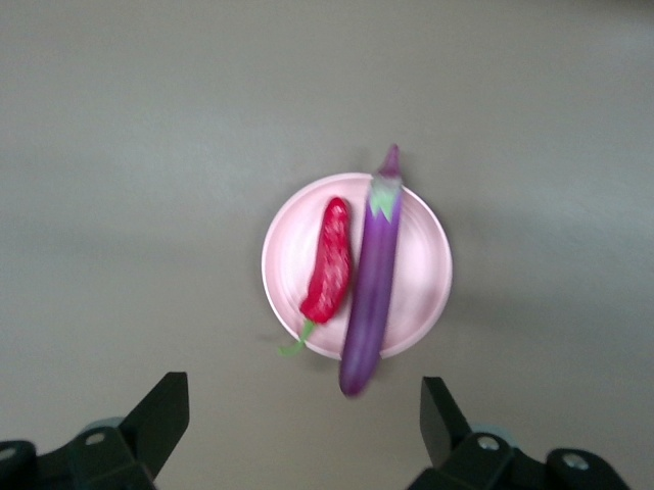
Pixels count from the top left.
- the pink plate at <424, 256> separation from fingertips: 29 centimetres
